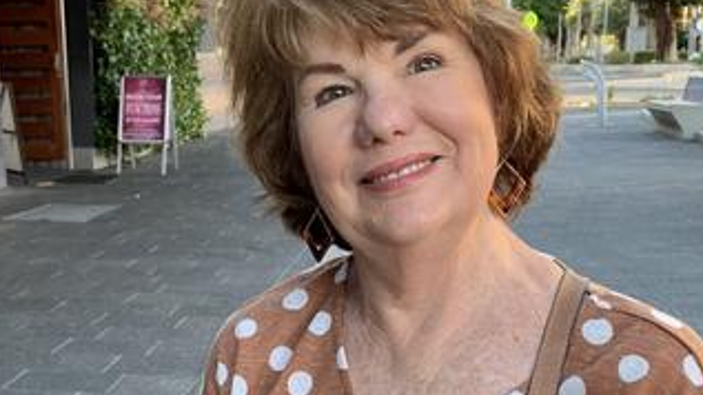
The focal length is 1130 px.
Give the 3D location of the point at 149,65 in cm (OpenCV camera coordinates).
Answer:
(-249, -162, 1396)

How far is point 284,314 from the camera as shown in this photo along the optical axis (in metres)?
1.51

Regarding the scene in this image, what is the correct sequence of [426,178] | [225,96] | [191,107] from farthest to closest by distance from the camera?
[191,107] → [225,96] → [426,178]

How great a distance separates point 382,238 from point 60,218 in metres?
8.26

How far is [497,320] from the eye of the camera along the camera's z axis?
53.1 inches

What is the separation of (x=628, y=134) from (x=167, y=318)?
1348cm

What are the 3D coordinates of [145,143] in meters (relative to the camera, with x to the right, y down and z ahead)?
(-2.38, -0.63, 12.99)

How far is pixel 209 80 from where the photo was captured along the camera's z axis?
1844 centimetres

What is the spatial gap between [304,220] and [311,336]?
237mm

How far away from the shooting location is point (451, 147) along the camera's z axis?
4.50ft

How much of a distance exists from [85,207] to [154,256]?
8.65 feet

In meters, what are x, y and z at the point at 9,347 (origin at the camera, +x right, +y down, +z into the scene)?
(-1.60, 0.70, 5.17)

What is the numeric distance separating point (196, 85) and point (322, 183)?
1518cm

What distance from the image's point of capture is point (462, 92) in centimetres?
139

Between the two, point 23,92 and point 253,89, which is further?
point 23,92

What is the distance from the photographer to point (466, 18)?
139cm

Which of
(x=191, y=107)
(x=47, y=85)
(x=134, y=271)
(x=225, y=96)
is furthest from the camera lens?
(x=191, y=107)

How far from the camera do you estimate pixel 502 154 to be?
60.8 inches

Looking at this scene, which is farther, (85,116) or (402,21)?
(85,116)

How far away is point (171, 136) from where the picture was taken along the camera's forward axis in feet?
42.9

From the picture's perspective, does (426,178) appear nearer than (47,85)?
Yes

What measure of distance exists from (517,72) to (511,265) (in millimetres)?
245

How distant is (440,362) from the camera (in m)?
1.36
